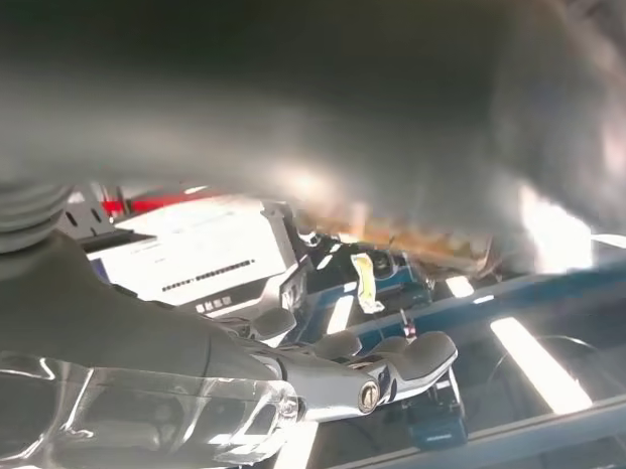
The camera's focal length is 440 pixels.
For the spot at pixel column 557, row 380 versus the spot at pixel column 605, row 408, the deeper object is the spot at pixel column 557, row 380.
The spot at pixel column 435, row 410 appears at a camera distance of 2.0 m.
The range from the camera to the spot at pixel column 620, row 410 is 1.9 m.
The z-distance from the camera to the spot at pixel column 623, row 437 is 2.0 m.
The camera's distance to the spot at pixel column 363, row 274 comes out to 2.0 m.
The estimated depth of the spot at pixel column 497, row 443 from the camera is 2.1 m.
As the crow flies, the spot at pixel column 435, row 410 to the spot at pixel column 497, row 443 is 0.4 m.
